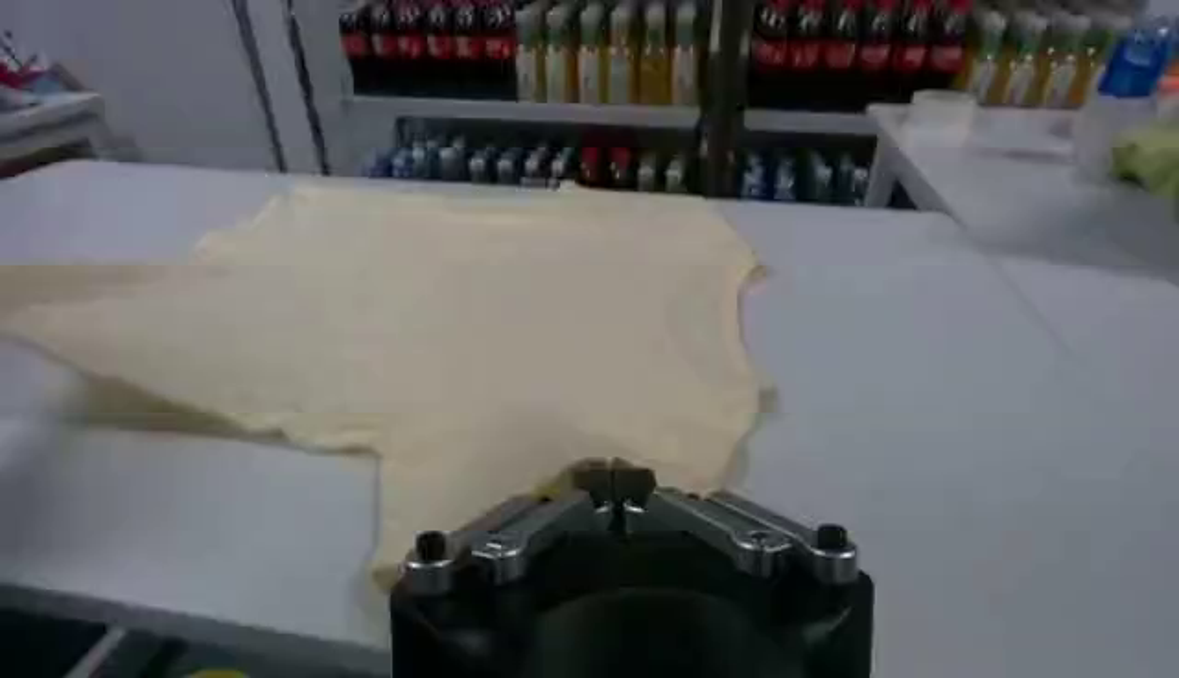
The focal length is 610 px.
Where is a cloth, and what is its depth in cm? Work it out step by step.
Pixel: (492, 338)
Opposite edges: (112, 380), (758, 392)
Span in the image = √((758 − 112)² + (392 − 380)²) = 646 px
Actual span ≈ 46.3 cm
Distance = focal length × actual span ÷ span in the image = 610 × 46.3 ÷ 646 = 43.7 cm
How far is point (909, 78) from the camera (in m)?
1.305
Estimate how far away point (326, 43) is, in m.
1.449
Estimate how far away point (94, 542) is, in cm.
31.9
